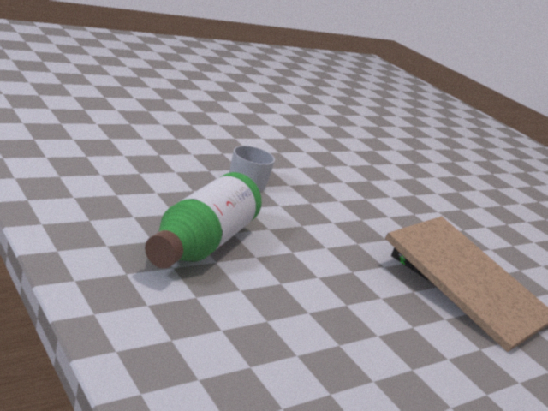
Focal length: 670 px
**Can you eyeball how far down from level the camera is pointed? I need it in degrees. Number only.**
26

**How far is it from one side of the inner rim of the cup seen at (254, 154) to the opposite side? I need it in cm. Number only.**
5

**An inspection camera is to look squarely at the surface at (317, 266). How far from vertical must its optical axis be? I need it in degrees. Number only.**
0

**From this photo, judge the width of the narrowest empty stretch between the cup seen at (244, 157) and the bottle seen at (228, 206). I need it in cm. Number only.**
8

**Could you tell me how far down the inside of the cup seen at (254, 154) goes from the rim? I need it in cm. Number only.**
3

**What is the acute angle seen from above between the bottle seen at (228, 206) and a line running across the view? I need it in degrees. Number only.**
66

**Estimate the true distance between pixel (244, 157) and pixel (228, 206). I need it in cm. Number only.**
19

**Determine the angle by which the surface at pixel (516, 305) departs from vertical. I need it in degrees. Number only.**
80

